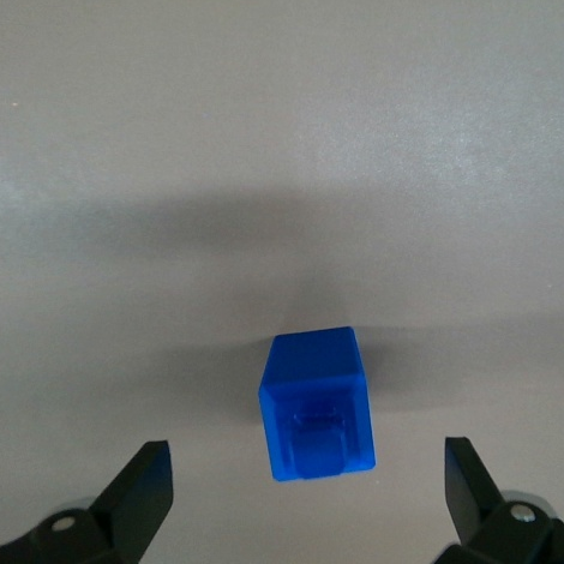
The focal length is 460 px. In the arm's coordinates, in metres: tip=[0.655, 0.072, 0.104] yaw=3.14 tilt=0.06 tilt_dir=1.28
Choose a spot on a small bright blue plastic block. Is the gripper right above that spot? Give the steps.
Small bright blue plastic block: pixel (313, 393)
Spot straight below the gripper: (321, 379)
Offset right in the picture ≈ -0.003 m
Offset up in the picture ≈ -0.005 m
Picture right, in the arm's axes = (cos(yaw), sin(yaw)) = (cos(3.14), sin(3.14)) = (-1.000, 0.002)
Picture up, in the arm's axes = (-sin(yaw), cos(yaw)) = (-0.002, -1.000)
Move = offset right × picture right + offset up × picture up = -0.003 × (-1.000, 0.002) + (-0.005) × (-0.002, -1.000) = (0.003, 0.005) m
Goal = tip + move = (0.655, 0.072) + (0.003, 0.005) = (0.658, 0.077) m
Distance to move = √(0.003² + 0.005²) = 0.006 m
Lined up (within 0.02 m)? 0.006 < 0.02, so yes
